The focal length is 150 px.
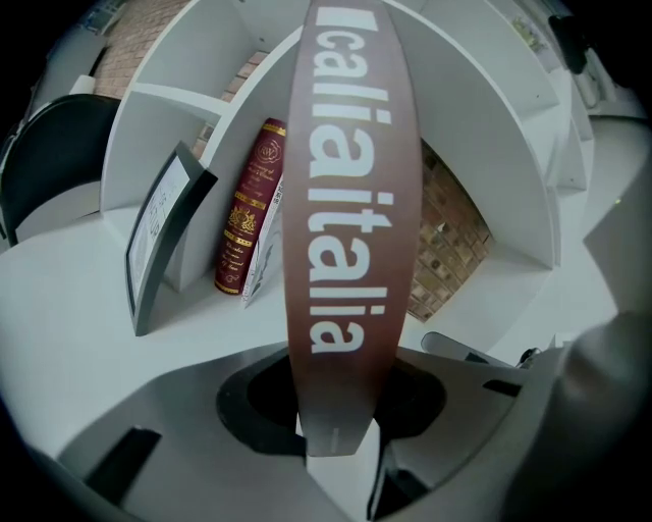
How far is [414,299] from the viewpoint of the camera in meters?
0.566

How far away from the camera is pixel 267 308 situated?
0.280 m

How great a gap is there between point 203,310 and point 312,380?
0.741 feet

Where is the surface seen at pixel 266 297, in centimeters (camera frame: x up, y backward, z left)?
(-7.2, -30.2, 12.5)

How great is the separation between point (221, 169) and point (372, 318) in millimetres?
206

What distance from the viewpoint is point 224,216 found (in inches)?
8.09

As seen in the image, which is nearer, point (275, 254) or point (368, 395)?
point (368, 395)

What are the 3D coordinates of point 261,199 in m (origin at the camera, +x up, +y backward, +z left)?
(0.083, -0.185, 0.086)

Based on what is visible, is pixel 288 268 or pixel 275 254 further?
pixel 275 254

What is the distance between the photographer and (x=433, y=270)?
51.5cm

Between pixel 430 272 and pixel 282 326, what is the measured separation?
1.774ft

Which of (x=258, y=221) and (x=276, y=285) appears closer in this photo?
(x=258, y=221)

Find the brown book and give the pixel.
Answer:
(351, 173)

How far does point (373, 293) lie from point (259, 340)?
0.775 feet

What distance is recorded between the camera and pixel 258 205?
0.188 metres

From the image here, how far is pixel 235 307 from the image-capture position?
237 mm

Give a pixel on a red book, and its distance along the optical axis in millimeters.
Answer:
(251, 204), 186 millimeters

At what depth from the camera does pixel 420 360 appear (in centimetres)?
6.0

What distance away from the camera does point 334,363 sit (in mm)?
57
